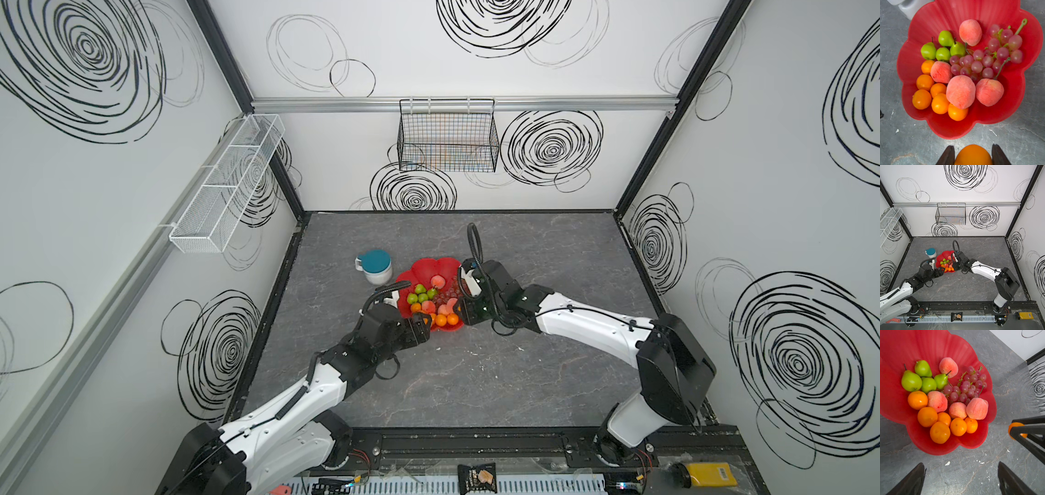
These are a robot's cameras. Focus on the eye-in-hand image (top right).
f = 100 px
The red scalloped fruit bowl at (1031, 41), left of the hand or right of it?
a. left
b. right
b.
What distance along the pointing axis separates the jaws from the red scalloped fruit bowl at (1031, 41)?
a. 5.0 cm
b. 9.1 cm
b.
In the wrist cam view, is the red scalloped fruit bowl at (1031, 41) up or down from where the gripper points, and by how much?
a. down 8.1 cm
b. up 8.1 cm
b.
